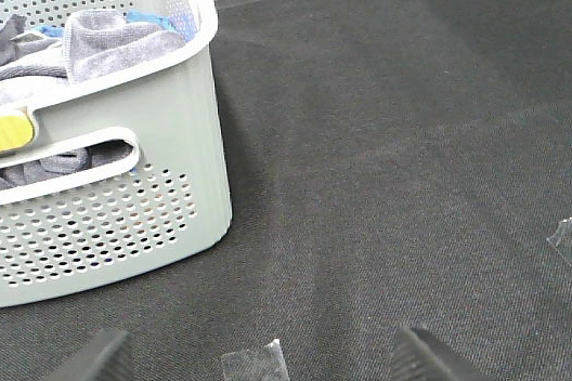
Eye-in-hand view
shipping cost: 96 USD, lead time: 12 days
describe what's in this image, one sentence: A pale grey plastic basket with a perforated side holds grey and blue cloths on a dark fabric surface, with bits of clear tape on the fabric and two dark gripper fingers at the bottom edge.
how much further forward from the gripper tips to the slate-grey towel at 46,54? 0.390 metres
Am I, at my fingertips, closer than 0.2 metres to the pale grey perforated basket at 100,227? no
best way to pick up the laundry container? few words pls Grip the handle slot, lift level.
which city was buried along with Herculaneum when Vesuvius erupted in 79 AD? Pompeii was buried in the same eruption.
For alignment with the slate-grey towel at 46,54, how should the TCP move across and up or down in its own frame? left: 0.180 metres and up: 0.046 metres
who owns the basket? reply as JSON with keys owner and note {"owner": null, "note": "can't tell ownership from the photo"}
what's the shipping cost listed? The shipping cost is 96 USD.
